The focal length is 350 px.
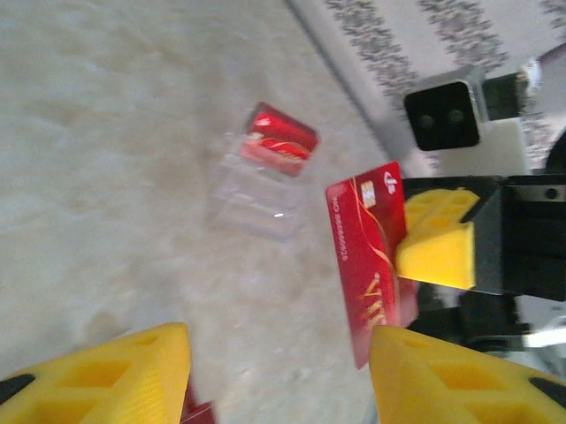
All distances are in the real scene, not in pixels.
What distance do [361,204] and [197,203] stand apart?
9.81 inches

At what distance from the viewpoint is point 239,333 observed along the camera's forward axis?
34.6 centimetres

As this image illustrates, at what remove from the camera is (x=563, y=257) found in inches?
7.20

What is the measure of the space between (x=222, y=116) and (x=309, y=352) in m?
0.303

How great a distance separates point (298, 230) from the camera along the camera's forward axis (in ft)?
1.490

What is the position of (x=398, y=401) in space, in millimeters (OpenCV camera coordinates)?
(26, 40, 73)

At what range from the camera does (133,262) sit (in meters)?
0.304

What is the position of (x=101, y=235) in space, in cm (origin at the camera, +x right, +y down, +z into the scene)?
(-15.0, 1.7, 29.5)

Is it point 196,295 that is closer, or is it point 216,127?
point 196,295

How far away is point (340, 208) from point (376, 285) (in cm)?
4.4

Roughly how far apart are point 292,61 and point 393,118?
26.1 cm

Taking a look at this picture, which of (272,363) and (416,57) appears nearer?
(272,363)

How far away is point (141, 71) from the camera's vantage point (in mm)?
382

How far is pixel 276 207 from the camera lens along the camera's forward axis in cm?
44.2

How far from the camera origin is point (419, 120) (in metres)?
0.217

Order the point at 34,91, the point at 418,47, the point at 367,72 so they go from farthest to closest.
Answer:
the point at 367,72, the point at 418,47, the point at 34,91

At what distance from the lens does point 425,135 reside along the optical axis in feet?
0.722

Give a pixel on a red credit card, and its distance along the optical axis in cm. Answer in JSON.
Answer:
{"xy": [370, 265], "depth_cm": 15.6}
